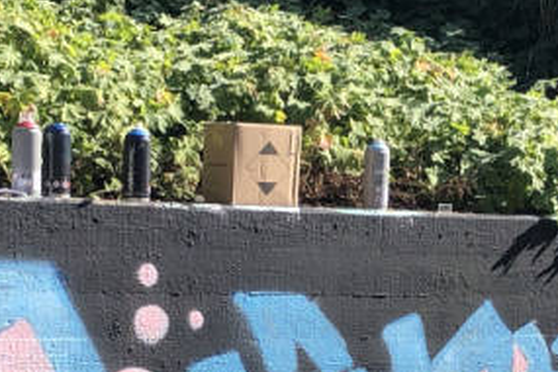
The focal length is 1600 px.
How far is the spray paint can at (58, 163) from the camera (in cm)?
467.6
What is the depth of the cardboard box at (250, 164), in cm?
498.4
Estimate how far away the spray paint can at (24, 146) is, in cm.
455.1
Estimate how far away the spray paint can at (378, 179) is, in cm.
530.5
